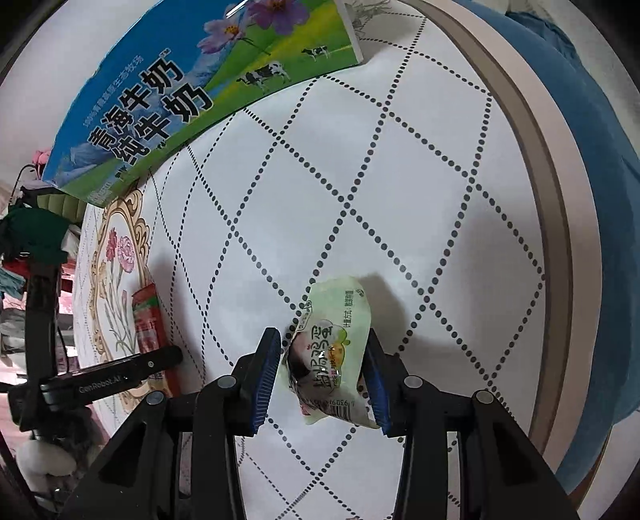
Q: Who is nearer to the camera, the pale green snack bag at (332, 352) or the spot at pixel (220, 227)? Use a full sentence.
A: Checking the pale green snack bag at (332, 352) against the spot at pixel (220, 227), the one with less depth is the pale green snack bag at (332, 352).
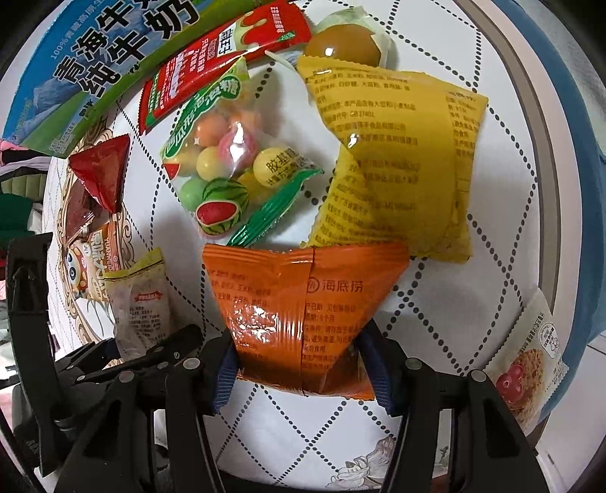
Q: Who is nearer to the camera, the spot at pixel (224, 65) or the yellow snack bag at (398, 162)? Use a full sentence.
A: Checking the spot at pixel (224, 65) against the yellow snack bag at (398, 162), the one with less depth is the yellow snack bag at (398, 162).
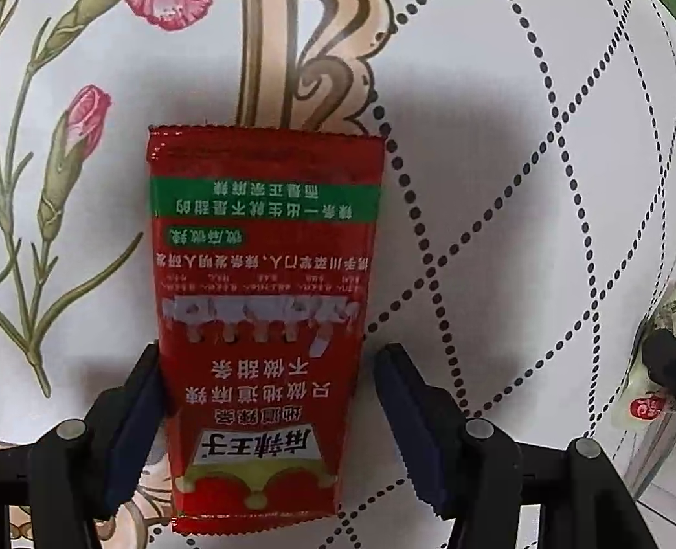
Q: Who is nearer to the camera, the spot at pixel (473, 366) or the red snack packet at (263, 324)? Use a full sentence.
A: Checking the spot at pixel (473, 366) against the red snack packet at (263, 324), the one with less depth is the red snack packet at (263, 324).
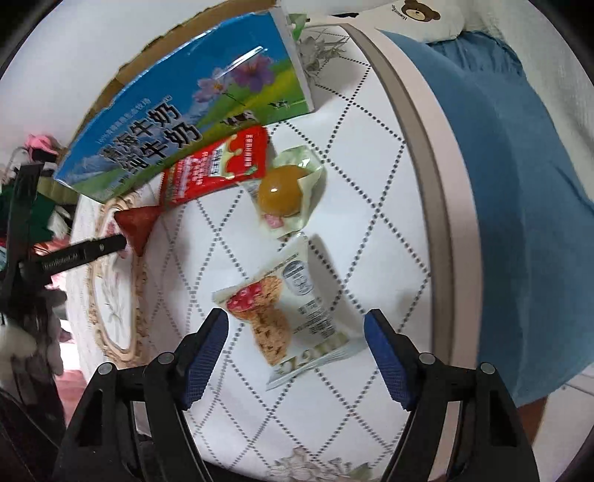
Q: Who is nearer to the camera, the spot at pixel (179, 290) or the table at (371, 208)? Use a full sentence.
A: Checking the spot at pixel (179, 290) against the table at (371, 208), the one with less depth is the table at (371, 208).
